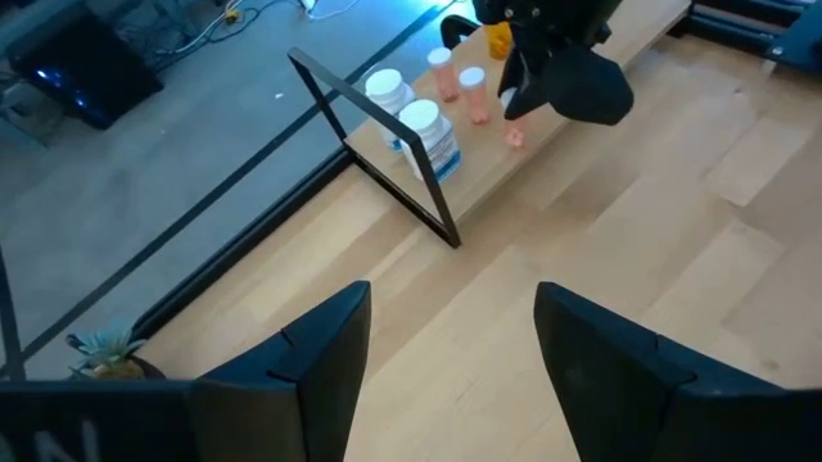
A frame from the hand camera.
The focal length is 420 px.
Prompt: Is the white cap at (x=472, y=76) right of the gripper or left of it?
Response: right

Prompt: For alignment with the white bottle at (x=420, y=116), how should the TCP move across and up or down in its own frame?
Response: left by 0.6 cm, up by 2.7 cm

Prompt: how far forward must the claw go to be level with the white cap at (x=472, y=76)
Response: 36.7 cm

